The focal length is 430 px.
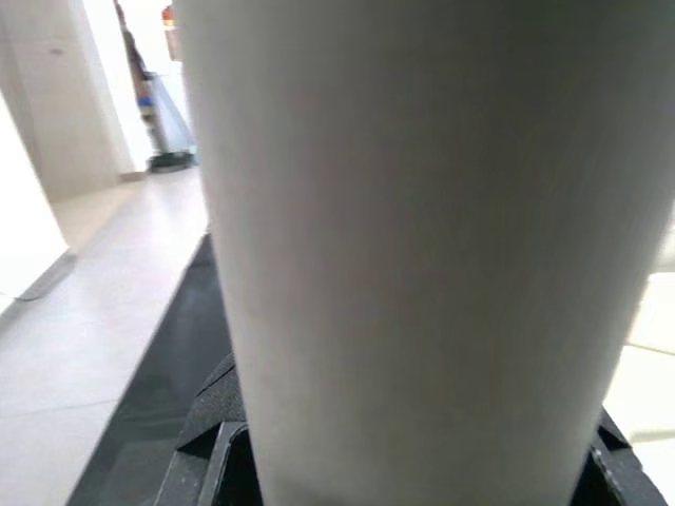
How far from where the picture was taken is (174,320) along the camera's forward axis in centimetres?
37.7

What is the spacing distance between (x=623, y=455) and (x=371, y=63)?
2.69 inches

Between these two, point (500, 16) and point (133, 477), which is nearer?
point (500, 16)

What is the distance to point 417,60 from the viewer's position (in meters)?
0.039

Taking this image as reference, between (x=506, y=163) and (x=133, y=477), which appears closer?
(x=506, y=163)

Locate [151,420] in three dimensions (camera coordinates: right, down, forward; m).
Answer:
(-0.123, 0.113, 0.277)

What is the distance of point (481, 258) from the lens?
44 millimetres

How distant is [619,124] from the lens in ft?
0.133

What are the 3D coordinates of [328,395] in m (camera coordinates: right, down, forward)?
(-0.001, 0.019, 0.053)

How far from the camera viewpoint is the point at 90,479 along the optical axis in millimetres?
245

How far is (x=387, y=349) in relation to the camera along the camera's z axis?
49 millimetres

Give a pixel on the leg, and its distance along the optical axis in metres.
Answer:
(421, 253), 0.044 metres

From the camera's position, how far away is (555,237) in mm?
43

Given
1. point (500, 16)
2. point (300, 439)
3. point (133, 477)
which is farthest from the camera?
point (133, 477)

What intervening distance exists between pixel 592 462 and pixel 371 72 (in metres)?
0.064

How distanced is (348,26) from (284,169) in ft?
0.048

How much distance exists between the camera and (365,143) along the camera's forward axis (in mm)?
41
